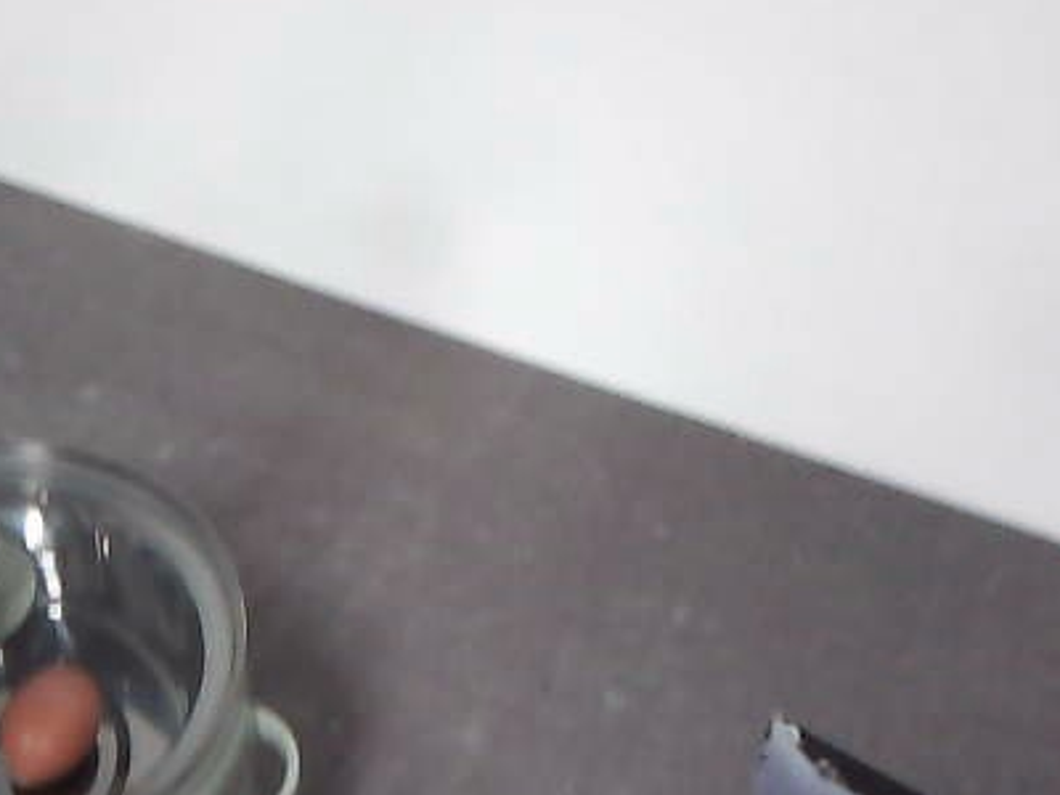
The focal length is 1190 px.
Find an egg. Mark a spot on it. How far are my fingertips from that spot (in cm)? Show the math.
Where the fingertips would meet: at (385, 748), depth: about 13.4 cm
Egg: at (51, 719), depth: about 50.5 cm
Forward = object depth - fingertip depth = 50.5 - 13.4 = 37.1 cm
Right of the fingertips: about -14.1 cm
Down from the fingertips: about 5.9 cm
Distance = sqrt(forward^2 + right^2 + down^2) = sqrt(37.1^2 + (-14.1)^2 + 5.9^2) = 40.1 cm
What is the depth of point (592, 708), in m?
0.674
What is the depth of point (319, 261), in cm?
92.4
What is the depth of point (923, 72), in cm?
66.0
